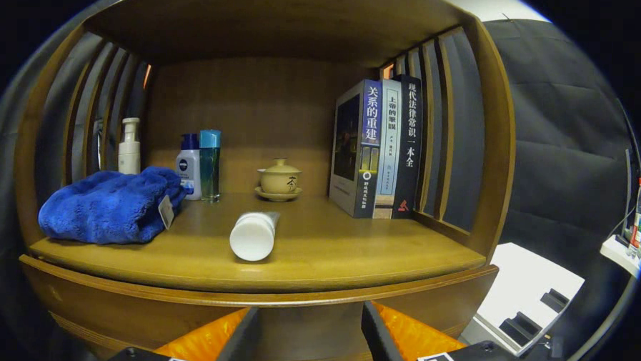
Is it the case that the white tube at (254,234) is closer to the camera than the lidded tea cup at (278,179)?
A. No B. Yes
B
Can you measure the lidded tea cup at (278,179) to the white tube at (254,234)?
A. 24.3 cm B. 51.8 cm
A
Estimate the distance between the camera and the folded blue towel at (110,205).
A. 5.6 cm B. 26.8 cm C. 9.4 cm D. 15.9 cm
D
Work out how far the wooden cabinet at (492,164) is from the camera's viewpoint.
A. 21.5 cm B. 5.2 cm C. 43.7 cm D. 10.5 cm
A
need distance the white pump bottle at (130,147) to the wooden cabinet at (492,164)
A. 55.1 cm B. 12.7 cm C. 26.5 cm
A
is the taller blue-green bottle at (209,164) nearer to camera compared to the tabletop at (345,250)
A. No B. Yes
A
